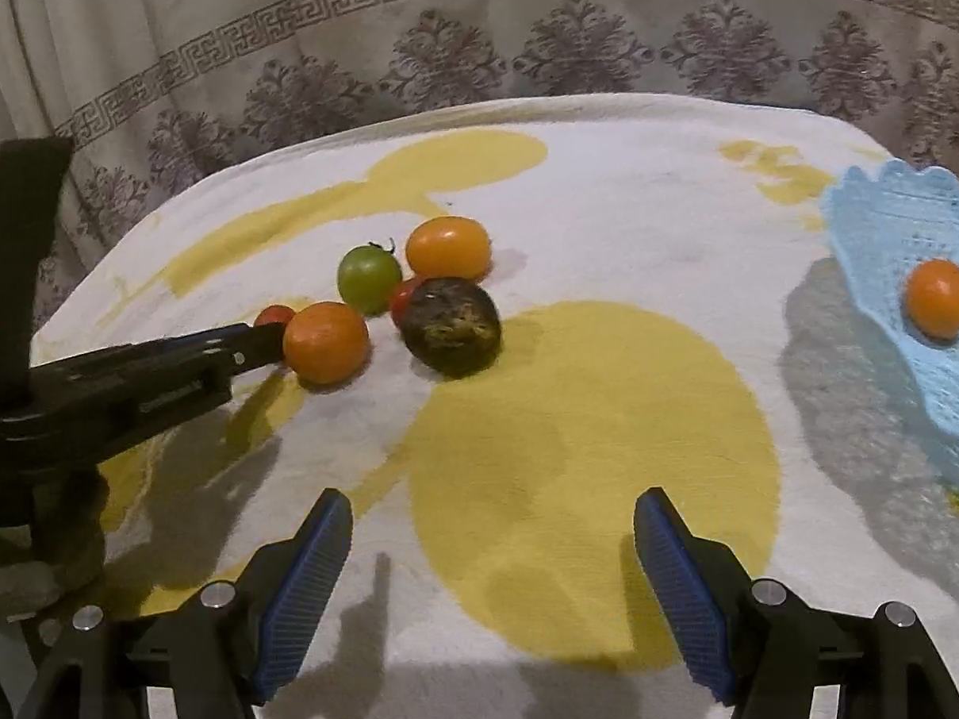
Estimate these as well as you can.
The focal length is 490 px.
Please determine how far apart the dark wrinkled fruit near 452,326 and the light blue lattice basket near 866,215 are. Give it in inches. 7.6
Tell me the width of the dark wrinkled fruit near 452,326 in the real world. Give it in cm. 4.3
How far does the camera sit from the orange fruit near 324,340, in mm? 198
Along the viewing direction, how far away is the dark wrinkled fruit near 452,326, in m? 0.191
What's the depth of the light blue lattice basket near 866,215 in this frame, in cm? 16.4
